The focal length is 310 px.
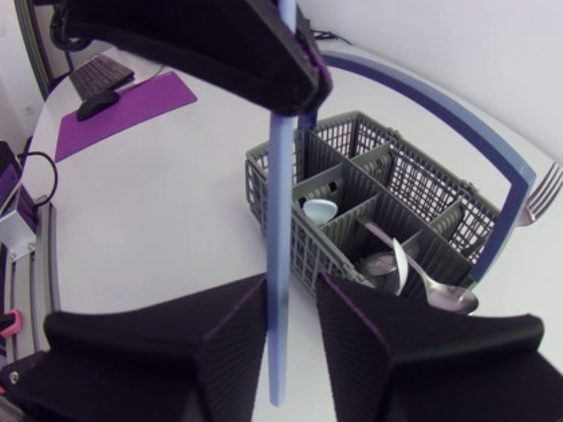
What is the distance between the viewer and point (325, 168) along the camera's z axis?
30.7cm

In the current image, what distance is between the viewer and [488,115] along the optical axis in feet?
1.841

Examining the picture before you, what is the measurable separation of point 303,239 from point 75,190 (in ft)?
1.430

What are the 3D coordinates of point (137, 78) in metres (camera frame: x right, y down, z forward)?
(-0.431, -0.385, 0.768)

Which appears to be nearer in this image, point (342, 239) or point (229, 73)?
point (229, 73)

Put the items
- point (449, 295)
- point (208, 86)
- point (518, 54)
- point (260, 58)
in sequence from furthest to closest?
point (208, 86)
point (518, 54)
point (449, 295)
point (260, 58)

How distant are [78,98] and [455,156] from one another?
3.242 ft

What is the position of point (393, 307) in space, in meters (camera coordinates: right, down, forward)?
(0.026, 0.023, 0.065)

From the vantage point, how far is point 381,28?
73.8cm

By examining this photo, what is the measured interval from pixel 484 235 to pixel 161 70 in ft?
2.909

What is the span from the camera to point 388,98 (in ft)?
1.977

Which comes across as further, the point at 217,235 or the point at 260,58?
the point at 217,235

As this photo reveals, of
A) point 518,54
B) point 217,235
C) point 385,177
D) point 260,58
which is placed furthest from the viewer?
point 518,54

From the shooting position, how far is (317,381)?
0.252 m

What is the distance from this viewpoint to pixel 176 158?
48.6 centimetres

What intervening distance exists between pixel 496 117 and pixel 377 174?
1.634 ft

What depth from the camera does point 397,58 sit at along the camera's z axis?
746mm

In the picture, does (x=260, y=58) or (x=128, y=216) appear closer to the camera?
(x=260, y=58)

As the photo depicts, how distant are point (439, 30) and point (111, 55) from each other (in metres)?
1.206

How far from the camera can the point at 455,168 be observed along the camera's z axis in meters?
0.441

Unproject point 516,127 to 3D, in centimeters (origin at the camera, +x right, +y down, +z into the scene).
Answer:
(53.3, -18.5, 52.3)

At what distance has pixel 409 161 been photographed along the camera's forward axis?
0.967ft

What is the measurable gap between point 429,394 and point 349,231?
0.227m
